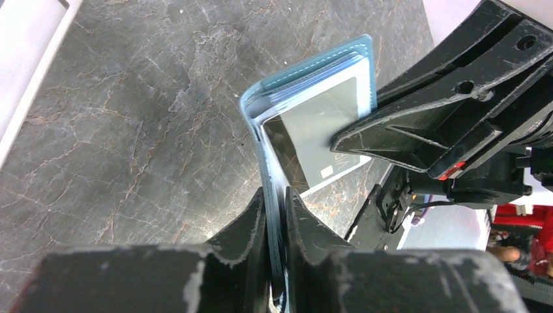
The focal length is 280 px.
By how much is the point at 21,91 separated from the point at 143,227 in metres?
0.106

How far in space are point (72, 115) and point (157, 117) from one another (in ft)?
0.164

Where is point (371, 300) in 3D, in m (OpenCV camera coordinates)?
(0.010, 0.015, 0.030)

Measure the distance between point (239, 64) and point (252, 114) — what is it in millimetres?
130

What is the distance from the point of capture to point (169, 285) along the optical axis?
0.102ft

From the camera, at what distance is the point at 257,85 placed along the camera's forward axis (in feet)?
0.466

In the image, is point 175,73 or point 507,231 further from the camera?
point 507,231

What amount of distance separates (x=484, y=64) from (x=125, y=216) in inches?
9.34

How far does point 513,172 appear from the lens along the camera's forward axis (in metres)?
0.340

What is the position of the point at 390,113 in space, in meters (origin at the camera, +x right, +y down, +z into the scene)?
(0.064, -0.026, 0.165)

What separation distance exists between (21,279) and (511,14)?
0.996 ft

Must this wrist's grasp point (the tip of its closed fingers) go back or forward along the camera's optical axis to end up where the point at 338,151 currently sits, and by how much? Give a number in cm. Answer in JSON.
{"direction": "forward", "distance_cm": 2.8}

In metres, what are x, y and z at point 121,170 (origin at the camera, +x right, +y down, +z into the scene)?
(-0.106, 0.009, 0.187)

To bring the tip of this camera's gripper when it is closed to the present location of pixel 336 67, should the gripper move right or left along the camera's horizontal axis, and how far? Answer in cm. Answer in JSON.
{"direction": "right", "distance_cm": 2.9}

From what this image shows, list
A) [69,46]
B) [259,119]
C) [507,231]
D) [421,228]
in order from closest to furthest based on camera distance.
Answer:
[259,119] → [69,46] → [421,228] → [507,231]

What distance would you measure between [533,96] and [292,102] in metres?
0.139

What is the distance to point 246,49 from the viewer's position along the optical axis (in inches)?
10.00

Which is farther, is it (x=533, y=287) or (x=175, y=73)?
(x=533, y=287)

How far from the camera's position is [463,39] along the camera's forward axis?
0.165 m

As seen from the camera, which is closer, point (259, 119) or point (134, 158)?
point (259, 119)

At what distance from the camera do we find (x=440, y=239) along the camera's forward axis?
58.2 cm

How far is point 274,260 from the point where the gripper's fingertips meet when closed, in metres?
0.057

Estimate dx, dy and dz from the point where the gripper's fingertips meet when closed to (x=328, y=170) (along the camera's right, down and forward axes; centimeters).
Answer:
(3.5, -0.9, 4.8)

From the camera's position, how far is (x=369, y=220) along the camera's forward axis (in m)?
0.394

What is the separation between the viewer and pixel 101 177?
0.178 metres

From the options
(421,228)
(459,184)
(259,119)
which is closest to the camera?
(259,119)

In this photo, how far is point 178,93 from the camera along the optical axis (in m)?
0.212
